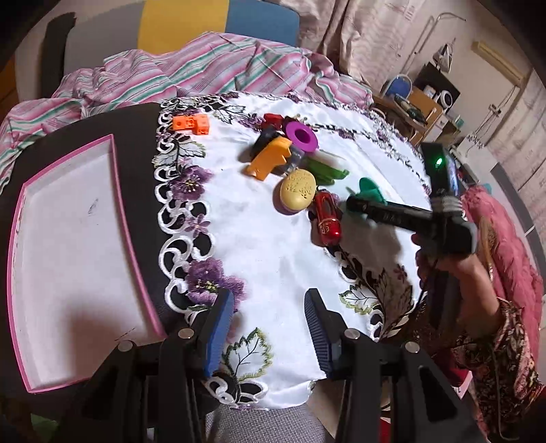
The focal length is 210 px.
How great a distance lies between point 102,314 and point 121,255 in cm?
6.3

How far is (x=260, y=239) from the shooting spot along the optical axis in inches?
8.67

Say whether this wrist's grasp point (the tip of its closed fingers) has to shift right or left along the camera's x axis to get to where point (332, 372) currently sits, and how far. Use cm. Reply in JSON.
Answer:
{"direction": "right", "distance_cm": 2.4}

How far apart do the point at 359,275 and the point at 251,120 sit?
335 mm

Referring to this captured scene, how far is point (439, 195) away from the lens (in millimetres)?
150

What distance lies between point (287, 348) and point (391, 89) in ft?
7.20

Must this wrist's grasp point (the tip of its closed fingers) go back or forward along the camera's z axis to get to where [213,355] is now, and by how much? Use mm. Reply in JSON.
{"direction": "back", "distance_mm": 60}

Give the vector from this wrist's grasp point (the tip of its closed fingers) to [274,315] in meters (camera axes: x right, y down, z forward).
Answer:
(0.005, 0.036, 0.051)

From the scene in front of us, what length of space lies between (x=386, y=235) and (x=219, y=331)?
286 millimetres

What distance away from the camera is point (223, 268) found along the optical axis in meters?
0.19

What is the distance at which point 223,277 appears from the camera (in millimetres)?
187

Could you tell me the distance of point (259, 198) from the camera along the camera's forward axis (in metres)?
0.25

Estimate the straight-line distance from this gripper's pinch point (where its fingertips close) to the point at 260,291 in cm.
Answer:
6.1

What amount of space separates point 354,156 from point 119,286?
450 millimetres

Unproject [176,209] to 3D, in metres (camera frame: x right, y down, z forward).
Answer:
(-0.103, -0.032, 0.218)

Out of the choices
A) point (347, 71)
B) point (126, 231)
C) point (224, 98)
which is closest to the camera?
point (126, 231)

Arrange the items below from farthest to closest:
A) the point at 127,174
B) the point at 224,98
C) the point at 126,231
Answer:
1. the point at 224,98
2. the point at 127,174
3. the point at 126,231

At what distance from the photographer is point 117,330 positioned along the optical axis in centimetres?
13.6

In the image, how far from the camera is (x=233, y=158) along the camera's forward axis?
0.921 ft

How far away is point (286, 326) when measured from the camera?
7.05 inches

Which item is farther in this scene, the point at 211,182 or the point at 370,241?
the point at 370,241

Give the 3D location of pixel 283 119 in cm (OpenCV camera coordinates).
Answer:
(2.5, -20.1, 31.4)

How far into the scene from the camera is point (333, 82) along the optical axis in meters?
0.54

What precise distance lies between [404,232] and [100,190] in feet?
1.51

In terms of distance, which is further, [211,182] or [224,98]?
[224,98]

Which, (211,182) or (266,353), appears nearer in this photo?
(266,353)

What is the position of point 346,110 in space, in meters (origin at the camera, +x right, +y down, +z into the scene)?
(0.249, -0.409, 0.550)
